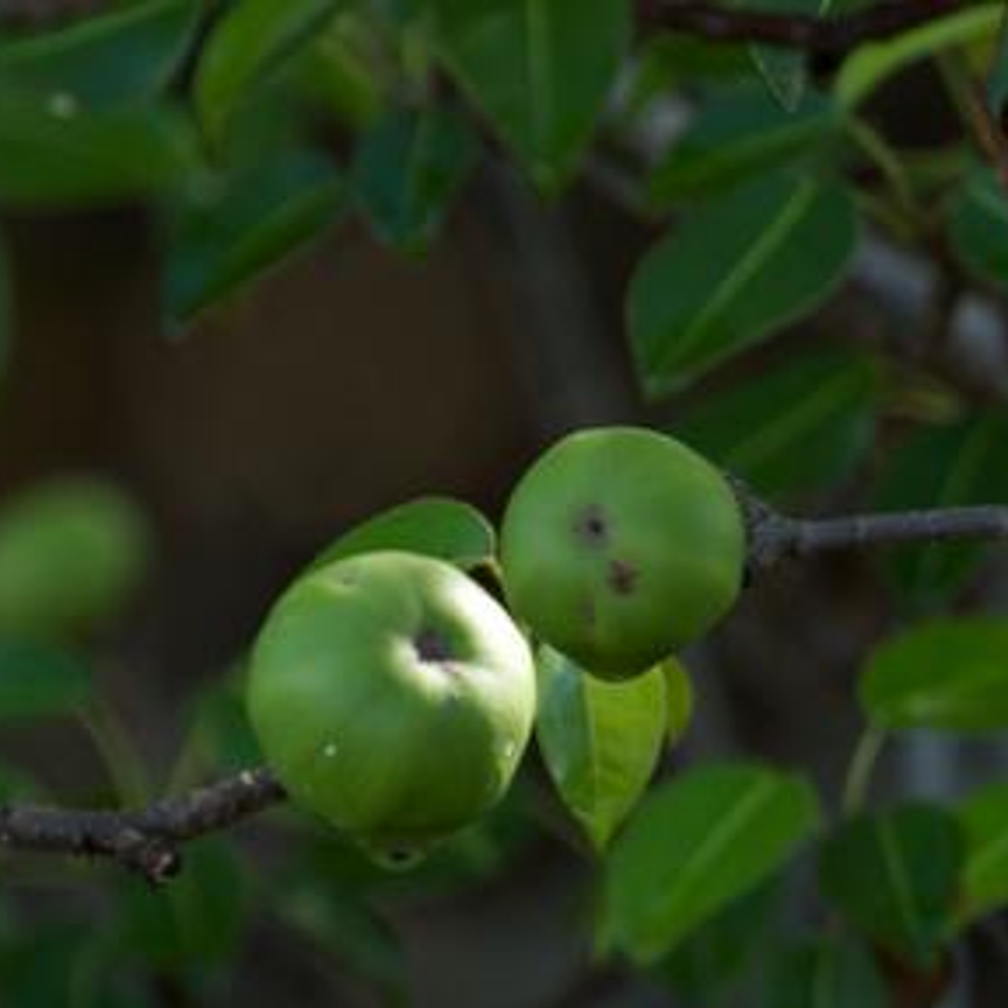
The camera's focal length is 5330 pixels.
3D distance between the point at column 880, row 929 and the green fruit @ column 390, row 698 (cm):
25.6
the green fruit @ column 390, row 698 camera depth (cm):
69.2
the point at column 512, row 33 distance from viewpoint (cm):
68.4
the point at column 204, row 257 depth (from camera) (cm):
92.3
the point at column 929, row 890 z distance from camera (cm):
92.3
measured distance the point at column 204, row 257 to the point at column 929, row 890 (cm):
16.7
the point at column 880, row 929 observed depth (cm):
92.9
